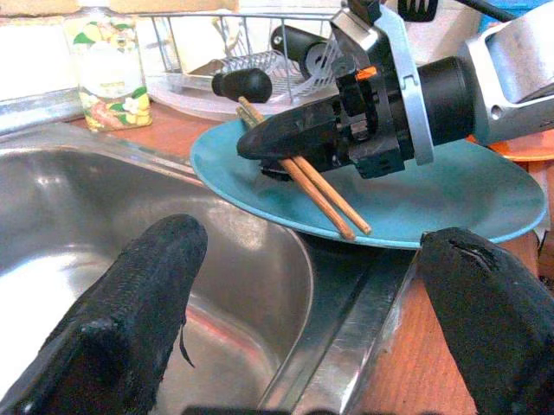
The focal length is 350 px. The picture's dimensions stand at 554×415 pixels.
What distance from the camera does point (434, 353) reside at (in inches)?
6.22

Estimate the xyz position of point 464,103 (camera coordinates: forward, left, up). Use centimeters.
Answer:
(18.4, -9.9, 5.5)

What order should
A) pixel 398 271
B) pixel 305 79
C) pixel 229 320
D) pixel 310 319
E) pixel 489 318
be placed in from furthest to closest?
pixel 305 79
pixel 229 320
pixel 398 271
pixel 310 319
pixel 489 318

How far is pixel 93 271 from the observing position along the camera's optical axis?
16.04 inches

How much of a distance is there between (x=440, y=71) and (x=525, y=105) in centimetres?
4.5

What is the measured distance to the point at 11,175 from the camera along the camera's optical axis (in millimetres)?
354

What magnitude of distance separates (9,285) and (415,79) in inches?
17.23

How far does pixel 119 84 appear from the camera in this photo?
15.75 inches

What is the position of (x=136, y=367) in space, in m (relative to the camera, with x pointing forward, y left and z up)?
(0.063, 0.026, -0.029)

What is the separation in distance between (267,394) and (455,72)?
184 mm

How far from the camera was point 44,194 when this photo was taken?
1.223ft

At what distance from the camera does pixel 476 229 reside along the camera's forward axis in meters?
0.20

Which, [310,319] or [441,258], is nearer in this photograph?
[441,258]

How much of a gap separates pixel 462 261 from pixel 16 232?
1.440 feet

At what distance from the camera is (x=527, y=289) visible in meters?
0.07

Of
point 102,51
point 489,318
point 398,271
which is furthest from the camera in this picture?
point 102,51

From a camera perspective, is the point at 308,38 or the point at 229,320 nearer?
the point at 229,320

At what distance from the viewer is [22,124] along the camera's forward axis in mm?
408

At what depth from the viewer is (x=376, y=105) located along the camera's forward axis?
0.19 metres

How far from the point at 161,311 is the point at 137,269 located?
0.40 inches

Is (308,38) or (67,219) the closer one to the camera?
(67,219)

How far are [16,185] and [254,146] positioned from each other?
29.4cm

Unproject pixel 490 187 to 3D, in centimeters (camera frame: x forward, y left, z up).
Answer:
(24.1, -14.7, 1.4)
